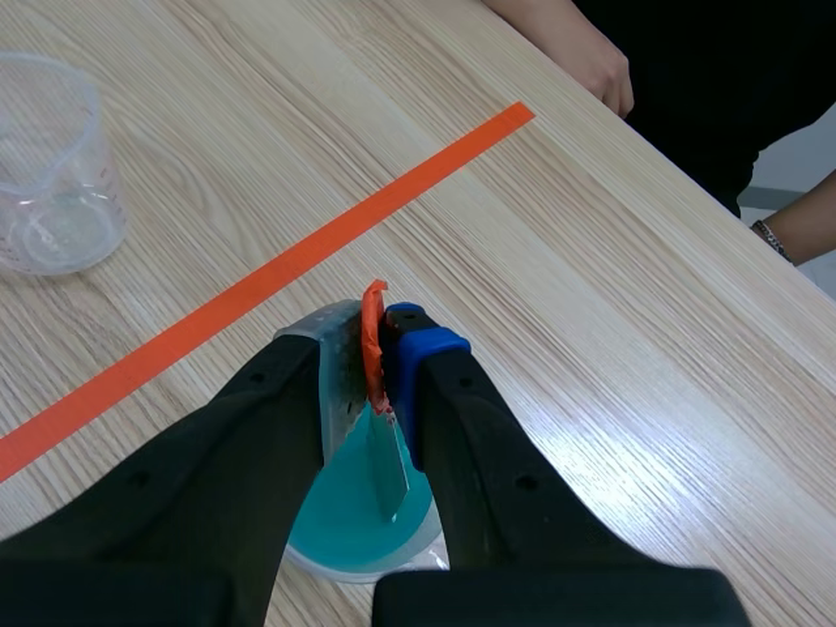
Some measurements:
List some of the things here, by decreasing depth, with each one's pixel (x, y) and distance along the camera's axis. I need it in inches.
orange tape strip: [24, 444]; 10.3 in
clear plastic cup: [62, 210]; 10.0 in

